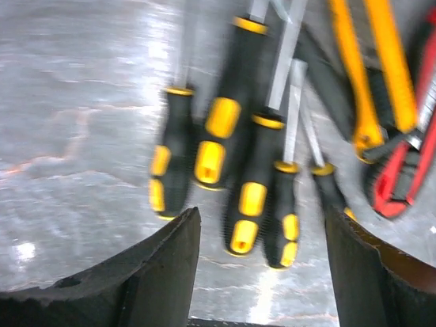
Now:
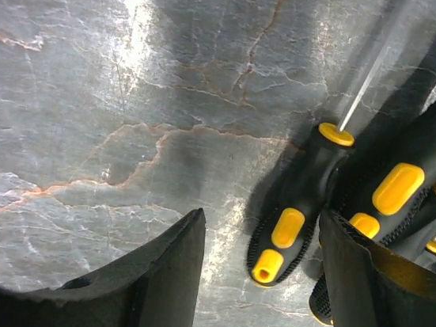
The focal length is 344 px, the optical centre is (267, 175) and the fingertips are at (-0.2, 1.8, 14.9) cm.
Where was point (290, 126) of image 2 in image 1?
[160, 95]
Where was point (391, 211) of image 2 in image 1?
[226, 135]
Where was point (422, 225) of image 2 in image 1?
[253, 144]
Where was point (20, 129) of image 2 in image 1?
out of view
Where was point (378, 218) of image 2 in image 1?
[220, 142]
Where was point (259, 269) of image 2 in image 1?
[152, 199]
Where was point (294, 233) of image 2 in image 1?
[164, 163]
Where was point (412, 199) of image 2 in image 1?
[239, 124]
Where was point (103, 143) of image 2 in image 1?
[47, 127]
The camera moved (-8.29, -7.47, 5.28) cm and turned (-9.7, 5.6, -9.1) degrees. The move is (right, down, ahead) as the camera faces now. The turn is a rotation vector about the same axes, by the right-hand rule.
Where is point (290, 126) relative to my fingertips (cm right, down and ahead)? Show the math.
Same point in image 1: (160, 95)
Lens distortion: small
Corrected for the turn = (160, 95) rotated by (9.7, -5.6, 9.1) degrees = (134, 6)
Shift in x = 134 - 290 = -156 px
Pixels from centre = 134 - 267 = -133 px
Depth = (focal length * move right - pixels from centre * move ahead) / shift = (344 * (-8.29) - (-133) * 5.28) / (-156) = (-2851.76 - (-702.24)) / (-156) = -2149.52 / (-156) = 13.8 cm
Right of the camera = (x - centre x) * depth / focal length = (290 - 267) * 13.8 / 344 = 0.9 cm
Down from the camera = (y - centre y) * depth / focal length = (126 - 175) * 13.8 / 344 = -2.0 cm
From the fingertips = (right, down, depth) - fingertips = (0.9, -2.0, 13.8) - (-0.2, 1.8, 14.9) = (1.1, -3.8, -1.1) cm
Would closing now pinch that exact spot? no
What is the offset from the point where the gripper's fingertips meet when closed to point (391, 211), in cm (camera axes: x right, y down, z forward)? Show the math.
Same point in image 1: (226, 135)
Lens distortion: small
Corrected for the turn = (226, 135) rotated by (9.7, -5.6, 9.1) degrees = (201, 64)
Shift in x = 201 - 391 = -190 px
Pixels from centre = 201 - 267 = -66 px
Depth = (focal length * move right - pixels from centre * move ahead) / shift = (344 * (-8.29) - (-66) * 5.28) / (-190) = (-2851.76 - (-348.48)) / (-190) = -2503.28 / (-190) = 13.2 cm
Right of the camera = (x - centre x) * depth / focal length = (391 - 267) * 13.2 / 344 = 4.8 cm
Down from the camera = (y - centre y) * depth / focal length = (211 - 175) * 13.2 / 344 = 1.4 cm
From the fingertips = (right, down, depth) - fingertips = (4.8, 1.4, 13.2) - (-0.2, 1.8, 14.9) = (5.0, -0.4, -1.7) cm
Would closing now pinch that exact spot? maybe
